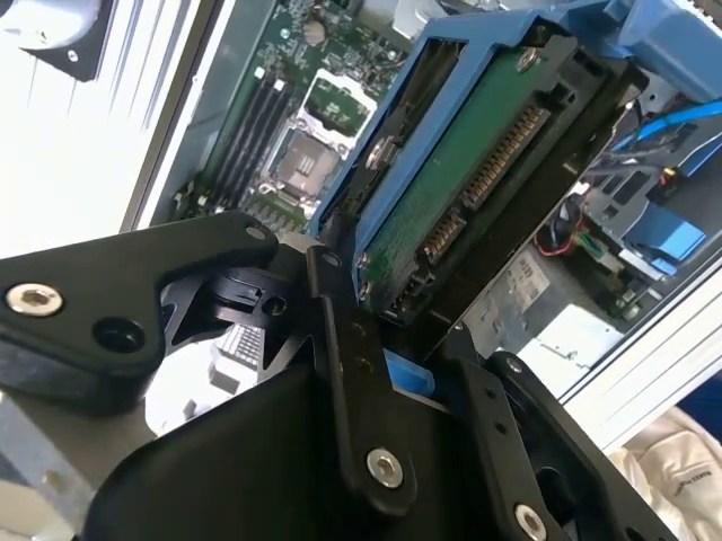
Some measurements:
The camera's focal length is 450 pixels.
Looking at the surface at (x=571, y=504) and the surface at (x=583, y=218), the camera sits closer to the surface at (x=571, y=504).
The camera sees the surface at (x=287, y=213) at a depth of 0.495 metres.
From the viewpoint of this photo, the surface at (x=126, y=328) is 0.067 metres away.
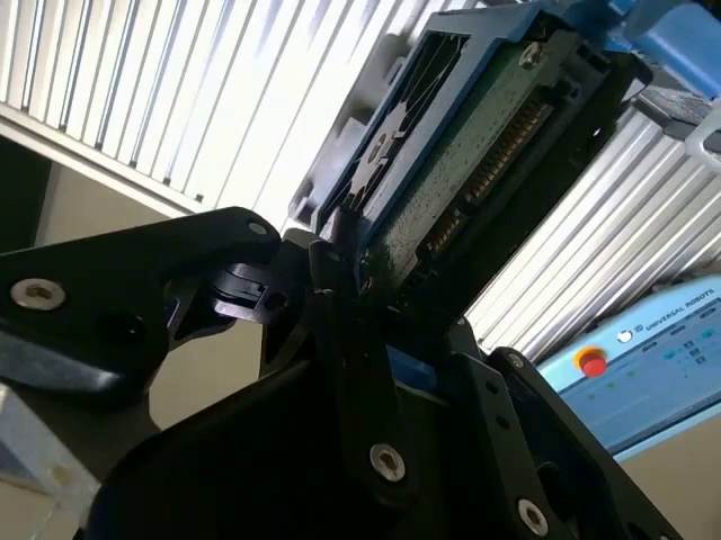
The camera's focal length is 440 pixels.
Looking at the surface at (x=649, y=189) and the surface at (x=702, y=471), the camera sits closer to the surface at (x=649, y=189).
The camera sees the surface at (x=670, y=282) at a depth of 0.530 metres.
From the viewpoint of this photo, the surface at (x=656, y=137) is 0.456 metres away.
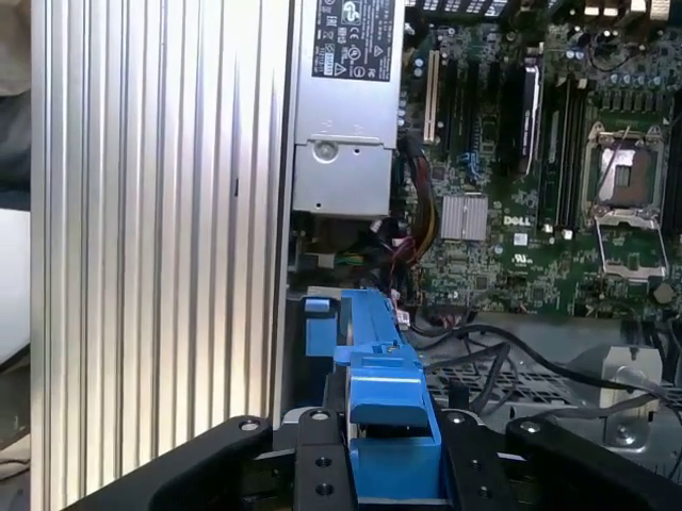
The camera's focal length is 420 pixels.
Looking at the surface at (x=380, y=277) and the surface at (x=70, y=158), the camera sits closer to the surface at (x=380, y=277).
The camera sees the surface at (x=206, y=181) at a depth of 0.441 metres.
From the viewpoint of this photo, the surface at (x=269, y=209) is 0.444 metres away.
